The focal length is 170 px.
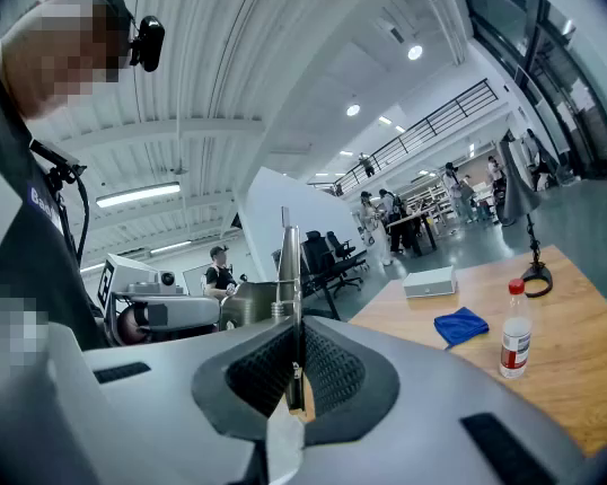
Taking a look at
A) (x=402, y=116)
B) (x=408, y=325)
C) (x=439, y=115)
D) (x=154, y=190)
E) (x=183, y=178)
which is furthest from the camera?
(x=402, y=116)

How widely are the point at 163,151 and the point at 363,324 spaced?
2806 mm

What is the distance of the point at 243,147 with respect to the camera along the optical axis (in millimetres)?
2336

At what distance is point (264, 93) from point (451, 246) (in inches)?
136.68

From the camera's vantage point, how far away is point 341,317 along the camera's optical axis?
2.04 meters

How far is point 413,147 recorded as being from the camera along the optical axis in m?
4.28

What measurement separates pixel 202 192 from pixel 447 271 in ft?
13.20

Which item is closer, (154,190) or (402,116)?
(154,190)

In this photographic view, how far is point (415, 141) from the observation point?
4080 mm

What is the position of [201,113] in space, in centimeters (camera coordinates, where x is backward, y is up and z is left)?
(-142.8, 140.8, 112.6)

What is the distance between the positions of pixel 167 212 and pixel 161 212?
0.12m

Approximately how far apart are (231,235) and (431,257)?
16.207 feet

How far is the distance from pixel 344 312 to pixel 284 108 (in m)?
2.54

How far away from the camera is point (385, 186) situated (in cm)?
522.4

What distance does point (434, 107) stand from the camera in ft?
10.63

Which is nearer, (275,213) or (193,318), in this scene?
(193,318)

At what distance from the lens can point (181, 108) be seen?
1.24 m

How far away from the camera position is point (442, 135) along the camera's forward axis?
3.43 meters

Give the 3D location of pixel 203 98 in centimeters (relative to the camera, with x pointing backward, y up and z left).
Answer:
(-126.4, 145.1, 102.0)

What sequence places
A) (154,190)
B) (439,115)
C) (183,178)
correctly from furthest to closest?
(439,115), (183,178), (154,190)

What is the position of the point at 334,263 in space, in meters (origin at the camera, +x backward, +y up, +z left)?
(-2.987, -0.373, -0.551)

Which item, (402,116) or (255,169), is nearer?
(255,169)

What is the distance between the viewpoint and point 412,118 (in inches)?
152.64
